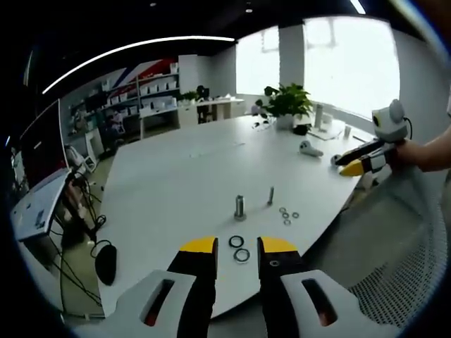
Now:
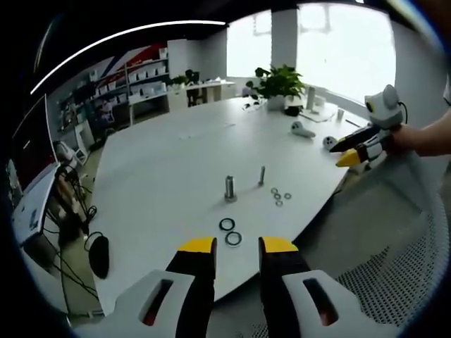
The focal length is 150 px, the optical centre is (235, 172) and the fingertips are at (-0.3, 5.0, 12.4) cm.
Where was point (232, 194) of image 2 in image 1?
[242, 213]
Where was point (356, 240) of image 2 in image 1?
[360, 256]
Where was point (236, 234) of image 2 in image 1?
[245, 251]
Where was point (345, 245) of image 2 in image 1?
[350, 261]
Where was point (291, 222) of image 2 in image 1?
[298, 240]
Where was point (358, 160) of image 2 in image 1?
[362, 171]
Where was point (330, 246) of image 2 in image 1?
[335, 262]
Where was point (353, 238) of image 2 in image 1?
[358, 254]
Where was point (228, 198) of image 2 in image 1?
[238, 217]
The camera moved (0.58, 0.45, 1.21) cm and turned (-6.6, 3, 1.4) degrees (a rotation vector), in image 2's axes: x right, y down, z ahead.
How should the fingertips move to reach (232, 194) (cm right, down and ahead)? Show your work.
Same point in image 1: (242, 213)
Lens distortion: small
With the camera's turn undone = (242, 213) rotated by (6.6, -3, -1.4) degrees = (235, 195)
Disparity in x = 235 - 232 = 3 px, too small to triangulate
Depth by eye ≈ 35.4 cm
Right of the camera ≈ -0.7 cm
Down from the camera ≈ 5.4 cm
From the fingertips = (right, down, depth) - fingertips = (-0.7, 5.4, 35.4) - (-0.3, 5.0, 12.4) = (-0.4, 0.4, 23.0) cm
Between the fingers? no
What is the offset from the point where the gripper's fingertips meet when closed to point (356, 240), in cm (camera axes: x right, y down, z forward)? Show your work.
Same point in image 1: (360, 256)
Lens distortion: too large to triangulate
Depth by eye ≈ 19.3 cm
Right of the camera ≈ 22.9 cm
Down from the camera ≈ 13.0 cm
From the fingertips = (right, down, depth) - fingertips = (22.9, 13.0, 19.3) - (-0.3, 5.0, 12.4) = (23.2, 8.0, 6.9) cm
Between the fingers? no
